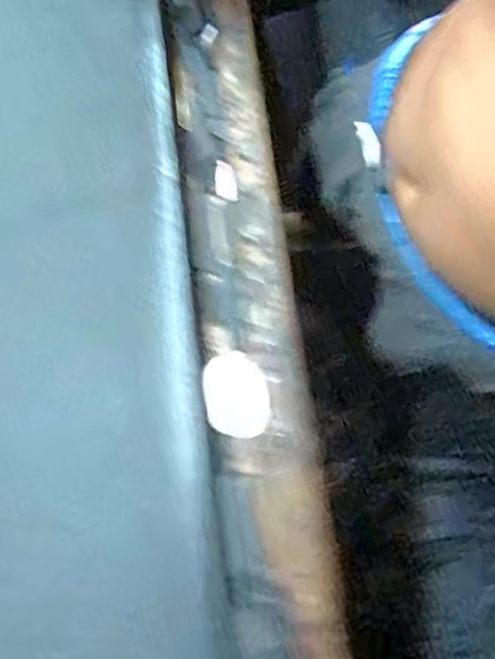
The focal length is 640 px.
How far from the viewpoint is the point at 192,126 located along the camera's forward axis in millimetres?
596

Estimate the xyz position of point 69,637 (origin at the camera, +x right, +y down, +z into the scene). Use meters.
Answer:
(-0.133, 0.217, 0.534)

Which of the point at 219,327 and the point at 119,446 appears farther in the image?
the point at 219,327

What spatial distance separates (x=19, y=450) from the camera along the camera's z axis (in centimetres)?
54.6

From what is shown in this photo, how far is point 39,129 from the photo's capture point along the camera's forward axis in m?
0.56

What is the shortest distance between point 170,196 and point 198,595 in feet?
1.03

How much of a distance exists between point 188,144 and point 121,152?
7.5 cm

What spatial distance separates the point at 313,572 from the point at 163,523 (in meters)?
0.12

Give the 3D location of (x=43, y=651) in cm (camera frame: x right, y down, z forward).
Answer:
(-15.1, 22.6, 53.3)

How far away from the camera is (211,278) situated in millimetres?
598

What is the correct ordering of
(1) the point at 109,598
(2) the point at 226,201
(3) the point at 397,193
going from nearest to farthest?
(3) the point at 397,193 < (1) the point at 109,598 < (2) the point at 226,201

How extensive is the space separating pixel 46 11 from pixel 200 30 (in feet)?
0.50

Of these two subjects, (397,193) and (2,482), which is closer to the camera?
(397,193)

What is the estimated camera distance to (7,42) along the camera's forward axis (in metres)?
0.56

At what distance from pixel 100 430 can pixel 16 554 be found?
106 millimetres

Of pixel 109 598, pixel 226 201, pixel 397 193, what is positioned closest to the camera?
pixel 397 193

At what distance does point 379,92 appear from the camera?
1.760 feet

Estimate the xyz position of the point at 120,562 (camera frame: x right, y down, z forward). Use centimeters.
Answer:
(-9.8, 17.0, 54.4)

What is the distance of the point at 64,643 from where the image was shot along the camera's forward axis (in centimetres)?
53.4

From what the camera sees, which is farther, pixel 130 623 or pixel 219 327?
pixel 219 327

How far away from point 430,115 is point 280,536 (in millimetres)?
356

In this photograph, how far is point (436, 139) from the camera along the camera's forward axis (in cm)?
40.7

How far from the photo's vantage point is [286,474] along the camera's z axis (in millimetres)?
563
